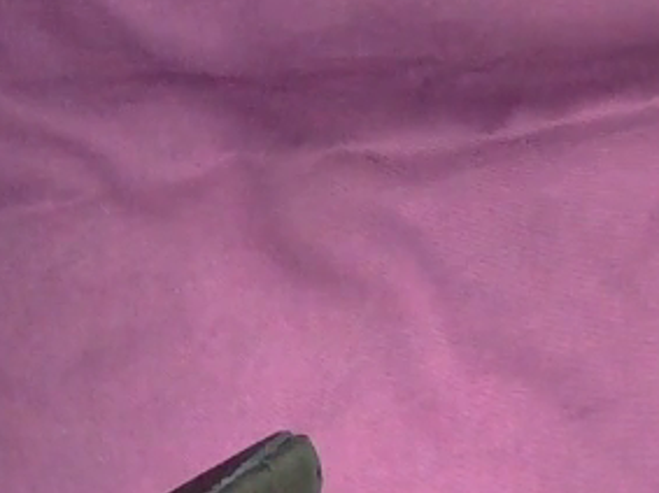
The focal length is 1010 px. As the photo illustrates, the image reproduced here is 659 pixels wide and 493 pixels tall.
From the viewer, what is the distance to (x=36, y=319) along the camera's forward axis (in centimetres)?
24.1

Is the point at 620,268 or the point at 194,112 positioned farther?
the point at 620,268

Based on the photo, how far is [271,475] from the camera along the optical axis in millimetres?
134

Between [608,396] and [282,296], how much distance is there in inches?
3.75

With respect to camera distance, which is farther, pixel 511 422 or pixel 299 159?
pixel 511 422

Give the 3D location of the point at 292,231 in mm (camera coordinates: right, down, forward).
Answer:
(-7, -3, 246)

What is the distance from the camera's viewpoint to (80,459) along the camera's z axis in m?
0.25

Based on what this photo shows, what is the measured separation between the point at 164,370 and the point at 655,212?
130 millimetres

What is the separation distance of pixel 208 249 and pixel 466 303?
0.06 metres

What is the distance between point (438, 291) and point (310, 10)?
0.241 feet

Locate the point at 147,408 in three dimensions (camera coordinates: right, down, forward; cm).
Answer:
(-4.0, 3.8, 25.0)

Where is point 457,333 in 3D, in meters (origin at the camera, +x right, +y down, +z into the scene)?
(0.033, 0.022, 0.260)

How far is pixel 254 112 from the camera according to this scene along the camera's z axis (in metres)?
0.24

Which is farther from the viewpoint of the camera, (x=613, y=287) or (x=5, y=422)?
(x=613, y=287)

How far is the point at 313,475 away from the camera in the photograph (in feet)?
0.51

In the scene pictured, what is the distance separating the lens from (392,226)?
25.0 cm

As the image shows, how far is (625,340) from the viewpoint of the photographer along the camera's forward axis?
0.887ft

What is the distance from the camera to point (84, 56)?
231 millimetres

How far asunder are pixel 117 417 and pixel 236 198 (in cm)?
5.8

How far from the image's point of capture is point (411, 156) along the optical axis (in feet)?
0.81
